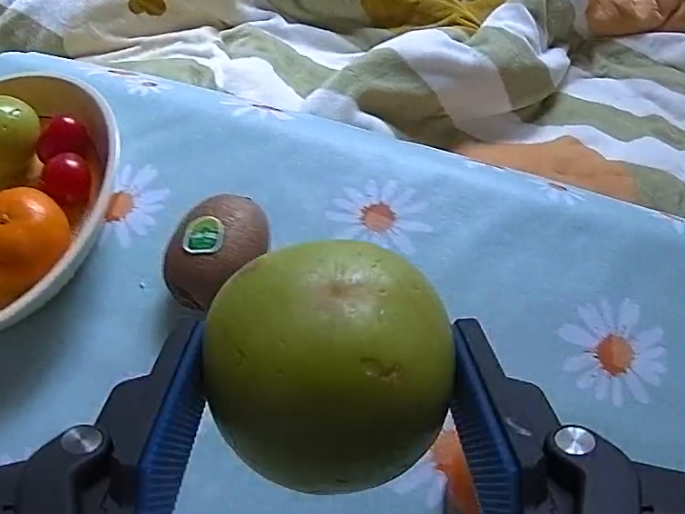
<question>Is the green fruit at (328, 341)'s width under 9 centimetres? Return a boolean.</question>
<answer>true</answer>
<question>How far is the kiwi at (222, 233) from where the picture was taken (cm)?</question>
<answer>It's roughly 26.1 centimetres from the lens.</answer>
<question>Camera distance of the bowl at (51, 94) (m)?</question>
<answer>0.345 metres.</answer>
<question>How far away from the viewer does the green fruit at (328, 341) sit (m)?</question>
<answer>Around 0.091 metres.</answer>
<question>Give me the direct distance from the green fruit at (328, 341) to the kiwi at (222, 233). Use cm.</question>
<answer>About 17.7 centimetres apart.</answer>
